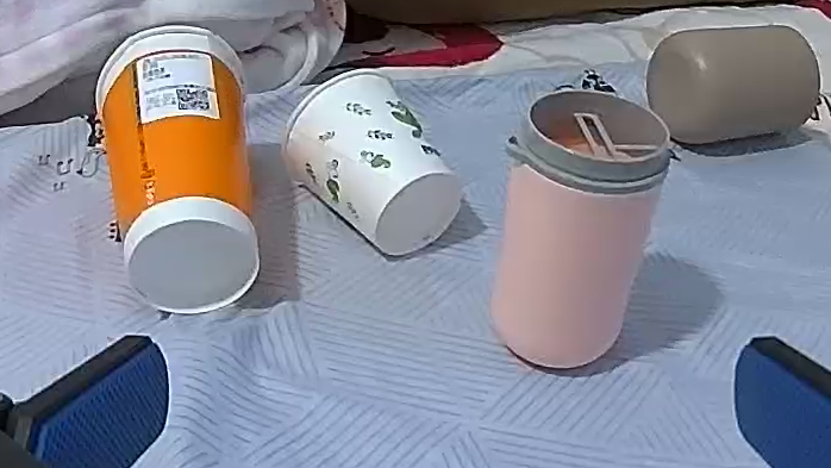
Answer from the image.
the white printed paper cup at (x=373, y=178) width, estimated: 2.6in
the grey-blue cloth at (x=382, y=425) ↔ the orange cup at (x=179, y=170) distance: 5.6in
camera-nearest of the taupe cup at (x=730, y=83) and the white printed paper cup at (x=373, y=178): the white printed paper cup
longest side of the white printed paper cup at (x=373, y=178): 3.9in
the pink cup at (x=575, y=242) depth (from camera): 13.7in
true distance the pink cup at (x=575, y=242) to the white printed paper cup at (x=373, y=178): 4.8in
